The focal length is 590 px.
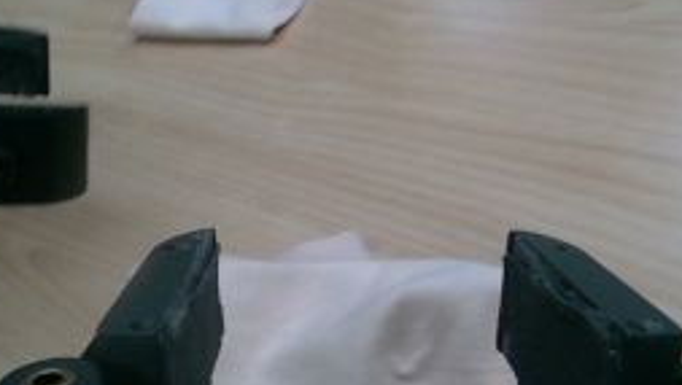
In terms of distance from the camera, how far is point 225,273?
0.193 m

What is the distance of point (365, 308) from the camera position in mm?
174

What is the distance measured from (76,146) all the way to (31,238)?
0.359ft

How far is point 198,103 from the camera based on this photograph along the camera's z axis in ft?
0.891

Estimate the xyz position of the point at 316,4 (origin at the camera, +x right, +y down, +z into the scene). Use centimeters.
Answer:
(-1.3, -9.9, 31.7)

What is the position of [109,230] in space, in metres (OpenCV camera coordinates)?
(-0.090, 0.015, 0.222)

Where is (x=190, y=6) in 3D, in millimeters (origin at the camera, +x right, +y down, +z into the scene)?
(-81, -98, 317)

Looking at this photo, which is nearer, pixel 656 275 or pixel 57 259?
pixel 656 275

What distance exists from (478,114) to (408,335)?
4.06 inches

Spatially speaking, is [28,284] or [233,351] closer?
[233,351]

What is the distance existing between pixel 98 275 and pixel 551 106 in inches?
7.10

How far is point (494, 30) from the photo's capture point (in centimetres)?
27.1

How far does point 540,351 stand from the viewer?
86mm

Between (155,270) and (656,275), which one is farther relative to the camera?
(656,275)

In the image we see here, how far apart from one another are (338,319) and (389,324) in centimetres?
1.6

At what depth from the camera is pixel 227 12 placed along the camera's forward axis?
0.310 metres

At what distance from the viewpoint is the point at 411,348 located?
16.4 centimetres

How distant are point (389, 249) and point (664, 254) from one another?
0.267 ft

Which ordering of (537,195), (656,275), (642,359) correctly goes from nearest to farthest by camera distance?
(642,359), (656,275), (537,195)

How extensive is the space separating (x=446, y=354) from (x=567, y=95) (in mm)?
122

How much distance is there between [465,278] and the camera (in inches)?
6.93

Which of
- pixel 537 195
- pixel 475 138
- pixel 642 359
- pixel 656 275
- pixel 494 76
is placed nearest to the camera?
pixel 642 359

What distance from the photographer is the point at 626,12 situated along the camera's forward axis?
26.4 centimetres
